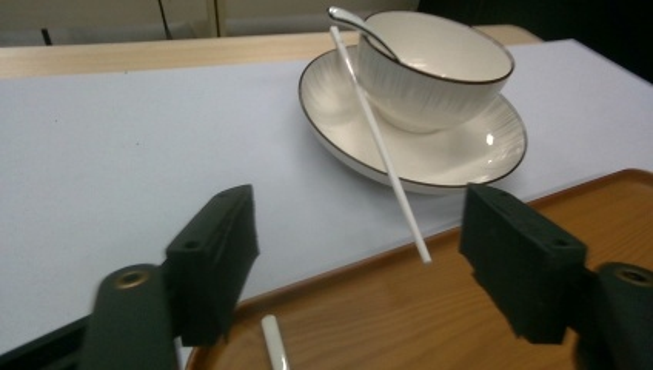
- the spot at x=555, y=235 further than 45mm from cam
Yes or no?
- Yes
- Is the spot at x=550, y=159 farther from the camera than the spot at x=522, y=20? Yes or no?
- No
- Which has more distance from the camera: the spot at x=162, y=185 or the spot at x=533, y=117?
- The spot at x=533, y=117 lies farther out.
